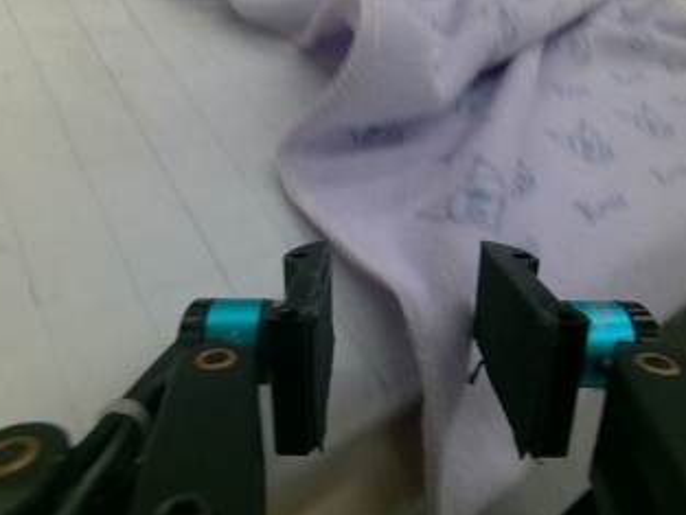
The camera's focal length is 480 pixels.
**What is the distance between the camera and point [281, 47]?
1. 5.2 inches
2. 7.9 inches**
2. 7.9 inches

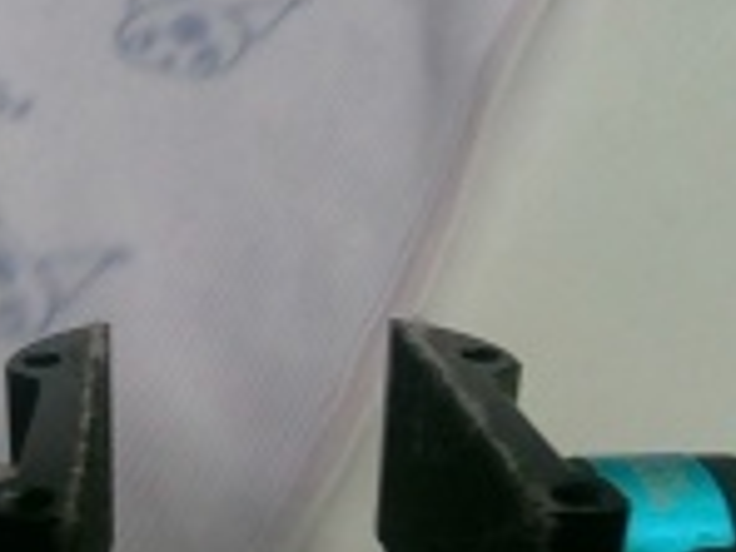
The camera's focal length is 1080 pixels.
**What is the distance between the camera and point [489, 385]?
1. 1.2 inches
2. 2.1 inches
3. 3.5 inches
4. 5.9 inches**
3. 3.5 inches

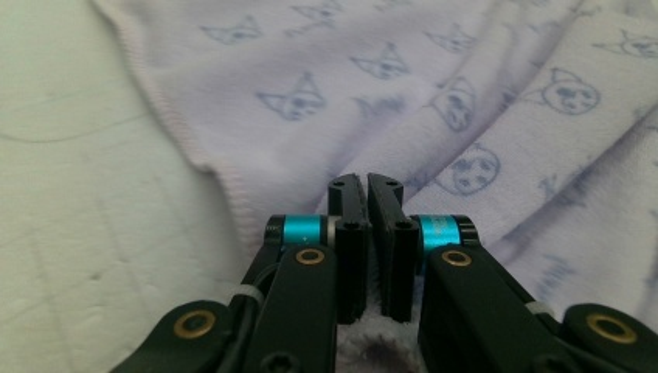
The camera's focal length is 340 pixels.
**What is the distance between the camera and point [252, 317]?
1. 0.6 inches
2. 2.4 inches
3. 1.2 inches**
2. 2.4 inches

